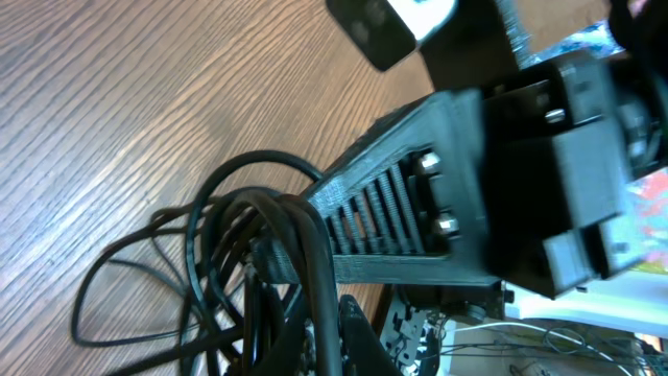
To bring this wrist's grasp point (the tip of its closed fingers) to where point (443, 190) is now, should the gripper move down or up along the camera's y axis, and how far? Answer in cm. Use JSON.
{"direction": "up", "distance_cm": 3.3}

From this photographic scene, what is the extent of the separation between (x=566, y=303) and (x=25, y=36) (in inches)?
22.72

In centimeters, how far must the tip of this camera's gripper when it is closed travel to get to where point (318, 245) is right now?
2.1

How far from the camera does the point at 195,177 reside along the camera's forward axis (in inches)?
14.55

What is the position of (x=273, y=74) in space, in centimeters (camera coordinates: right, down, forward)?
(-8.3, -15.6, 46.3)

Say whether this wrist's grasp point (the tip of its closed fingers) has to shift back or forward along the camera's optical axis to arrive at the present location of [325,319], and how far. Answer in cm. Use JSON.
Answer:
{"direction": "back", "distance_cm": 2.1}

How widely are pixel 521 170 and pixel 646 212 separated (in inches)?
43.60

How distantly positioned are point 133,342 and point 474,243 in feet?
1.048

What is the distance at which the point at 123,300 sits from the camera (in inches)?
12.01

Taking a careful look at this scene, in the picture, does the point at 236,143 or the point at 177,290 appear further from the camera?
the point at 236,143

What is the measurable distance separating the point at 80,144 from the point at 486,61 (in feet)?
1.143

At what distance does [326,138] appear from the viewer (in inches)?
19.31

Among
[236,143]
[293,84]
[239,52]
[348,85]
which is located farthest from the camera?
[348,85]

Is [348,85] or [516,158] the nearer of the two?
[516,158]

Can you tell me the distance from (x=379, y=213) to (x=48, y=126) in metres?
0.338

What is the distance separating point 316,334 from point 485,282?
0.071 meters

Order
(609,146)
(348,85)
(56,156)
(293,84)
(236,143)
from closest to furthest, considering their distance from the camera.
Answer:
(609,146)
(56,156)
(236,143)
(293,84)
(348,85)

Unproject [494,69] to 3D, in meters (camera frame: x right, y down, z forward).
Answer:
(0.060, -0.045, 0.127)

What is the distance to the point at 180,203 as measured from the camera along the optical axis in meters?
0.353

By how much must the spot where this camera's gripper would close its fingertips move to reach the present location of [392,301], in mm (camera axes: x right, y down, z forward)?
(78, 117, 358)

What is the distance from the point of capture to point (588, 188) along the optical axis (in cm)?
9.2

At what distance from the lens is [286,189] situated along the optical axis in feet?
1.417

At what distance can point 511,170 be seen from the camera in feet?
0.351

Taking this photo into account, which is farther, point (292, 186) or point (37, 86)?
point (292, 186)

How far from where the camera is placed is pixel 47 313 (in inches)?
10.76

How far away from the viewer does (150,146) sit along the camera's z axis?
0.349 meters

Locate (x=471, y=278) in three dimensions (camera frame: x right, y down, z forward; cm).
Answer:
(4.6, 3.0, 11.4)
